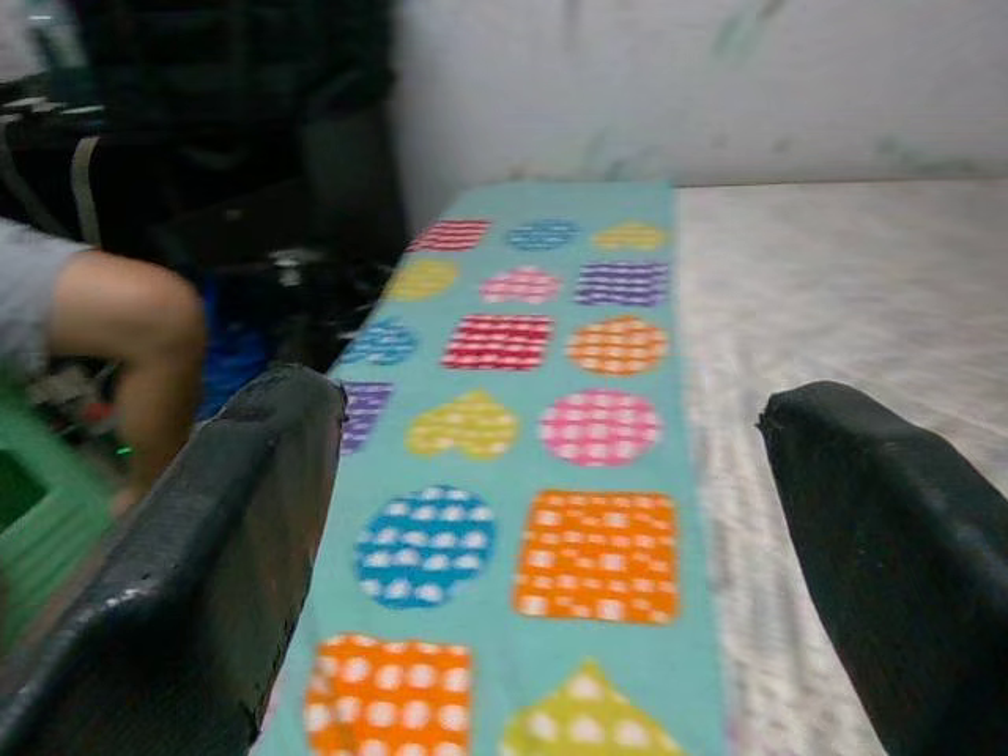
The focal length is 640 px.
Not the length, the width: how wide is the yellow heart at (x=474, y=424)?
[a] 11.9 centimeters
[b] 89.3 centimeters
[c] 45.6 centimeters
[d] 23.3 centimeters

a

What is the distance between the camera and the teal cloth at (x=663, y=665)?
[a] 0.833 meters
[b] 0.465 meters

b

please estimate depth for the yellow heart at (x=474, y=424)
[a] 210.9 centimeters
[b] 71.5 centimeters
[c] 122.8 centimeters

b

